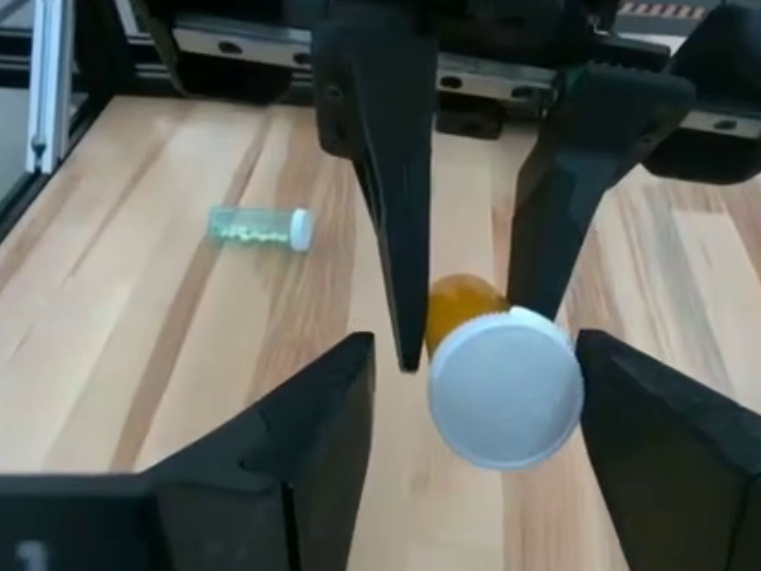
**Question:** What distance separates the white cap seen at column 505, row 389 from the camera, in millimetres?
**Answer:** approx. 96 millimetres

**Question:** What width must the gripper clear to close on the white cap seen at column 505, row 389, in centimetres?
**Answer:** approx. 2.5 centimetres

